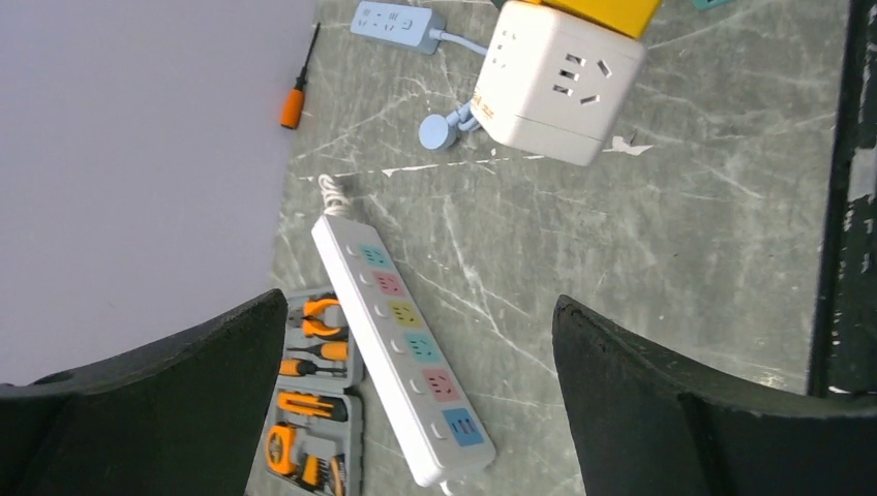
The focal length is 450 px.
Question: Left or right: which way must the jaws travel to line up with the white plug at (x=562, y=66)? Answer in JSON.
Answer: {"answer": "right"}

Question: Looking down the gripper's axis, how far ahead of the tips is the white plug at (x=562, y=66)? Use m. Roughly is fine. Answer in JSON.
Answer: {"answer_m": 0.10}

